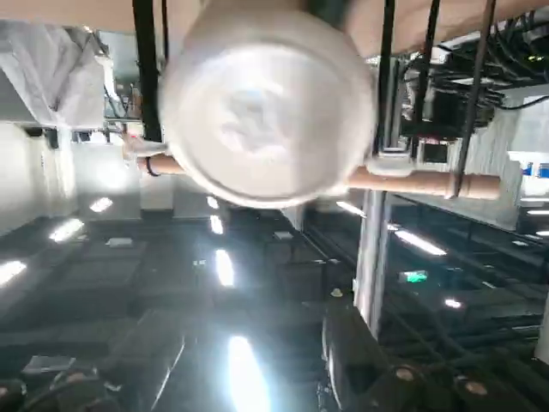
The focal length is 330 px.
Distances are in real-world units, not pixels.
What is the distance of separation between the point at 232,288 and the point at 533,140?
4.642 metres

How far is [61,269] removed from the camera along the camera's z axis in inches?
204.48

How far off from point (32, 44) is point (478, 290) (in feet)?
18.932

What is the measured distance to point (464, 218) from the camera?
6395 mm

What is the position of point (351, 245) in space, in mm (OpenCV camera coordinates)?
(1390, 681, 6227)

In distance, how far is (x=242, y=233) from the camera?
693.1 centimetres

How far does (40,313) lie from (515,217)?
7.251 m

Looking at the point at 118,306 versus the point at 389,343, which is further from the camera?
the point at 118,306

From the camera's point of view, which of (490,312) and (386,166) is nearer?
(386,166)

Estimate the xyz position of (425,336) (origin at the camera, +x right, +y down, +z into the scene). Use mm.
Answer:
(1914, 1648, 4266)

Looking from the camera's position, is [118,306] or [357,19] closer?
[357,19]

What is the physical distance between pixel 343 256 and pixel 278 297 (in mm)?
1674

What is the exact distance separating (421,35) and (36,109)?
1.506 m

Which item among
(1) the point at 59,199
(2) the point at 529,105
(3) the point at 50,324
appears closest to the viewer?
(2) the point at 529,105

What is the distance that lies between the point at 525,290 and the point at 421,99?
6.128 metres

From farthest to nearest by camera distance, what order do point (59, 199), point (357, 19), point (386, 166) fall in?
point (59, 199), point (357, 19), point (386, 166)

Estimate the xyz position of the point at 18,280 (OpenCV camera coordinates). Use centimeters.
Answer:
(-381.0, 104.1, 484.4)

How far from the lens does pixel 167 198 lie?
716.5cm

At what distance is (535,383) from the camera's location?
3.478m

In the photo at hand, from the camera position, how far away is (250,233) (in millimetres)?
6889

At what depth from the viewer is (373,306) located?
0.704 m

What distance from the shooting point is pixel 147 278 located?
5128mm

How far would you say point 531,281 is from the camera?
17.266 ft
